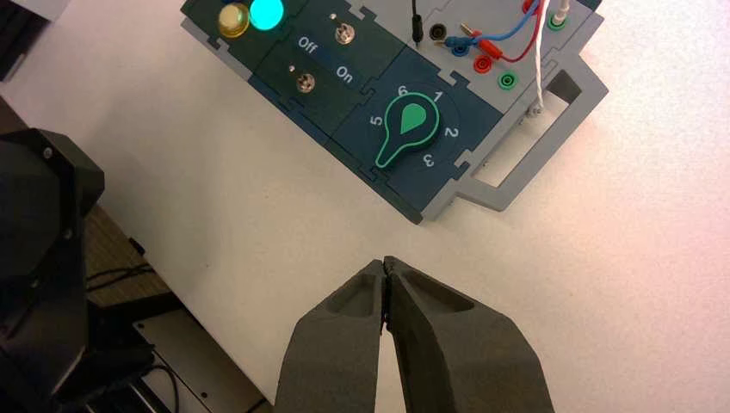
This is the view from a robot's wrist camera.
how far past the spot at (558, 366) is the spot at (246, 382), depth-wise 18.6 cm
In this picture, how far from the camera is the spot at (205, 70)? 44.8 cm
The spot at (677, 102) — depth? 33.1 cm
Could you estimate how far the spot at (165, 119) is from the camera? 45.7 cm
i need the depth for the spot at (467, 348) 7.4 cm
What's the z-distance of the spot at (615, 381) from the camera? 32.6 cm
